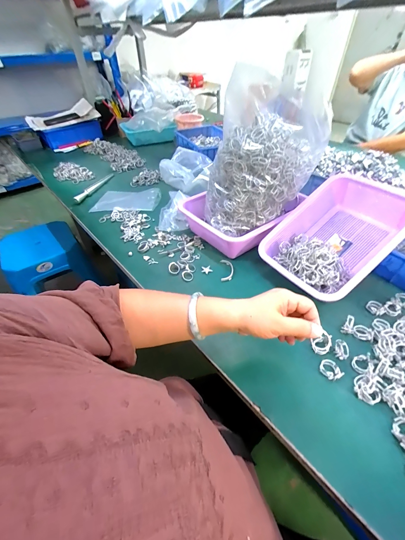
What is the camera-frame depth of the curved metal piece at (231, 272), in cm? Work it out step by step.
Opposite edges: (226, 259), (227, 281)
True span across the line of sight ≈ 4.9 cm
Span in the image = sqrt((227 - 226)^2 + (281 - 259)^2) = 22 px
Focal length ≈ 240 px
Depth = focal length * true span / span in the image = 240 * 4.9 / 22 = 53.5 cm
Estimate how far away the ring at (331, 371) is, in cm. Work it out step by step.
Opposite edges: (321, 360), (338, 379)
True span across the line of sight ≈ 3.9 cm
Span in the image = sqrt((338 - 321)^2 + (379 - 360)^2) = 25 px
Depth = focal length * true span / span in the image = 240 * 3.9 / 25 = 37.4 cm
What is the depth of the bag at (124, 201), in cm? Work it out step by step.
Opposite edges: (97, 201), (160, 200)
True span across the line of sight ≈ 20.2 cm
Span in the image = sqrt((160 - 97)^2 + (201 - 200)^2) = 63 px
Depth = focal length * true span / span in the image = 240 * 20.2 / 63 = 77.0 cm
